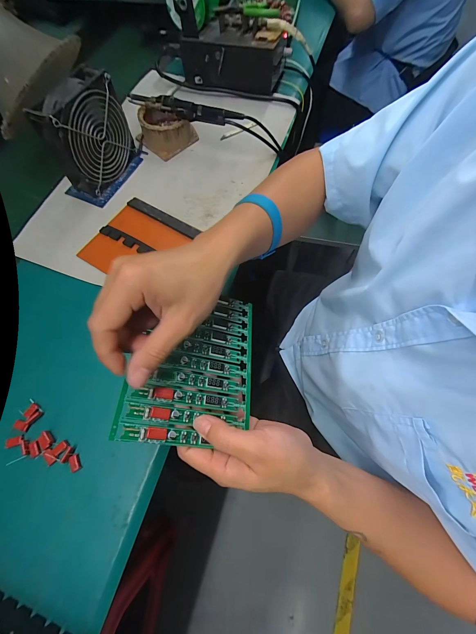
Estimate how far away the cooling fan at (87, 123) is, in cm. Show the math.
Edges: (60, 83), (120, 176)
Physical size ≈ 16.4 cm
Size in pixels = √((120 - 60)² + (176 - 83)²) = 111 px
Focal length ≈ 270 px
Distance from the camera = focal length × physical size / size in pixels = 270 × 16.4 / 111 = 39.9 cm
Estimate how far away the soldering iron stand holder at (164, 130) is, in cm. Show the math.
Edges: (141, 135), (198, 136)
Physical size ≈ 9.9 cm
Size in pixels = √((198 - 141)² + (136 - 135)²) = 57 px
Distance from the camera = focal length × physical size / size in pixels = 270 × 9.9 / 57 = 46.9 cm
